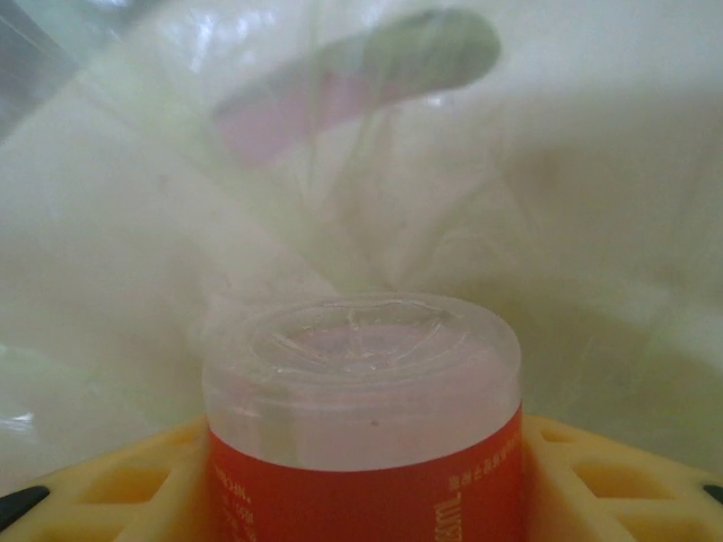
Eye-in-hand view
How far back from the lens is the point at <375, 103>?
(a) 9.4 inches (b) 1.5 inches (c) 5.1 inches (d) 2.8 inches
(c) 5.1 inches
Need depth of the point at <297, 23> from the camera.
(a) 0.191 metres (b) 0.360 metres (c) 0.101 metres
(c) 0.101 metres
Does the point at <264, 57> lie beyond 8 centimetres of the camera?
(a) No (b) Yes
(b) Yes
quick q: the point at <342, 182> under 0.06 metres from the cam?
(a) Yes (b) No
(b) No
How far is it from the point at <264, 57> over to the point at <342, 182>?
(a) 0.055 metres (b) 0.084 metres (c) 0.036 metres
(a) 0.055 metres
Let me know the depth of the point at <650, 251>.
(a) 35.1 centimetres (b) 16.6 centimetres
(b) 16.6 centimetres
